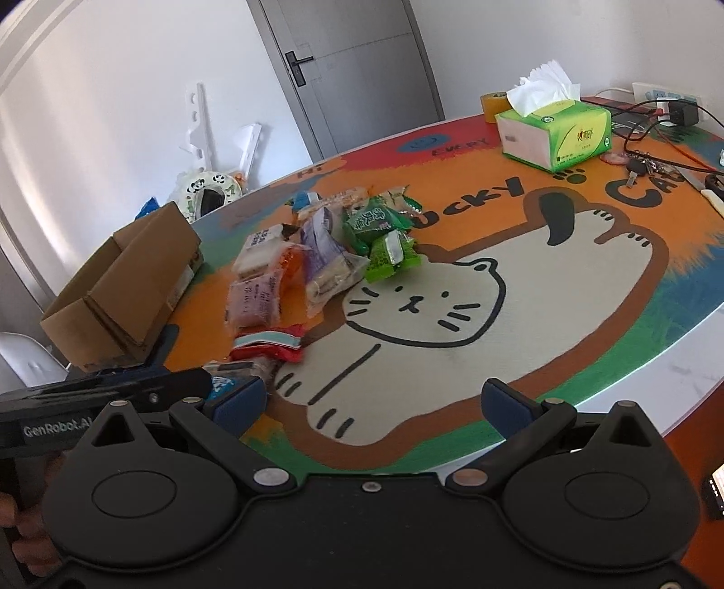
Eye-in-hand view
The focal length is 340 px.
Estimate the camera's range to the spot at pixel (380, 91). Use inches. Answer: 69.3 in
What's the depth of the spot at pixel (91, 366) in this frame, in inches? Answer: 12.3 in
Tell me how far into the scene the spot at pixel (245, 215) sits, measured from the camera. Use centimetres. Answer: 53.9 cm
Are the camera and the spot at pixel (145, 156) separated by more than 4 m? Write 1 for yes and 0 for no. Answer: 0
